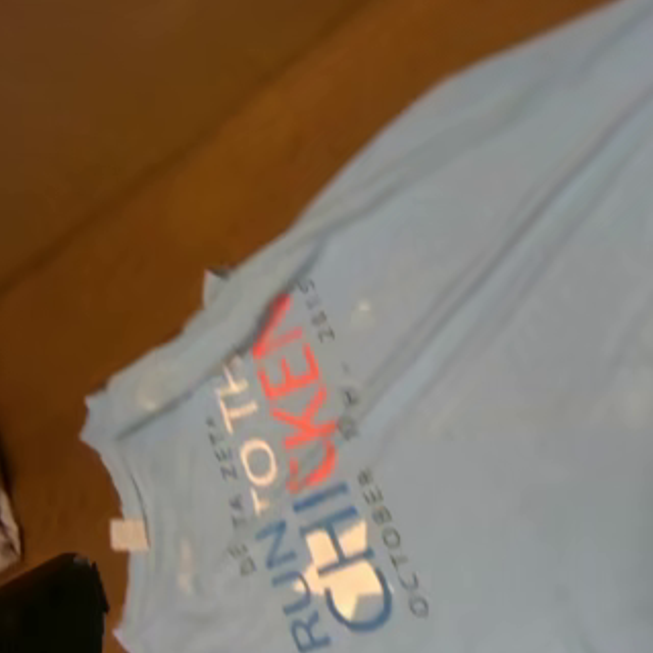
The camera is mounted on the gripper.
Operator: Camera view: the fabric near column 613, row 354 left or right of the gripper?
Options: right | left
Robot: right
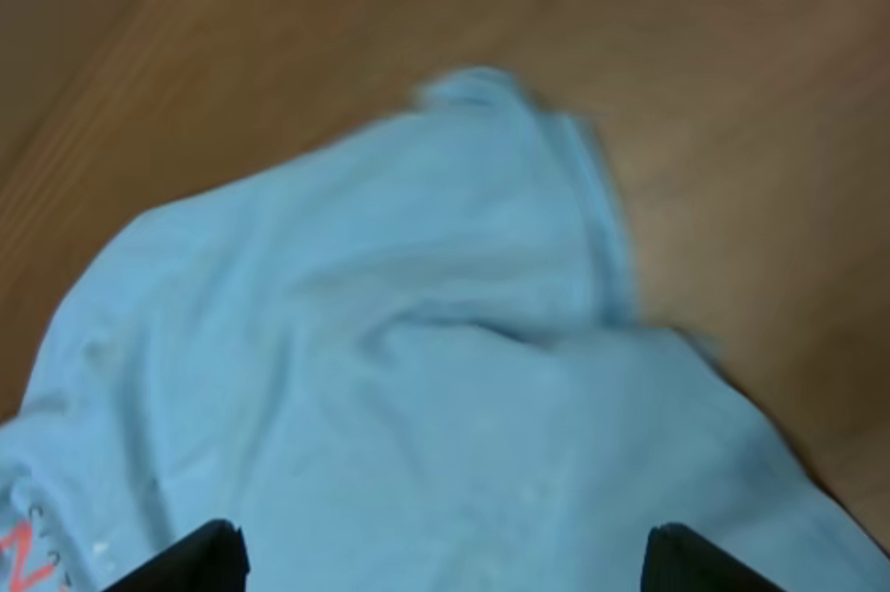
Operator: Camera view: the fabric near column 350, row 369 left or right of the gripper?
Options: left | right
Robot: left
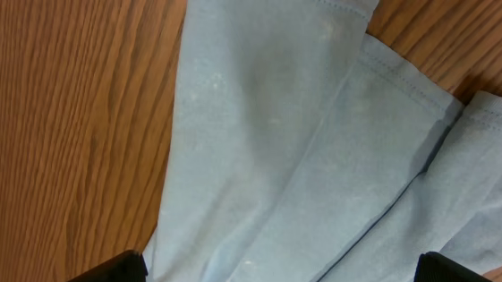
Operator: Camera view: the fabric near column 317, row 189 left or right of the gripper?
Options: left | right
Robot: right
